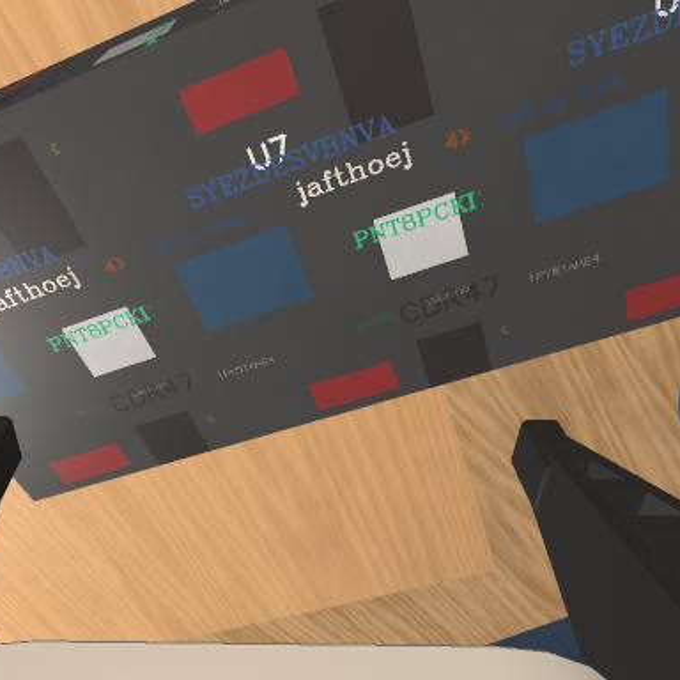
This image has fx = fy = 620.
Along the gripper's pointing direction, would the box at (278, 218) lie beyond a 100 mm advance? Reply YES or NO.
NO

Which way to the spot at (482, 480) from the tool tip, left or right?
right

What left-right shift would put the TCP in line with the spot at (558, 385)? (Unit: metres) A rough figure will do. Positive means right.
0.13

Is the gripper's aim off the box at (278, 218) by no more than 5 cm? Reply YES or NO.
YES

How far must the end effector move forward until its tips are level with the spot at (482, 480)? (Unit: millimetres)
132

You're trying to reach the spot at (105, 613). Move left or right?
left

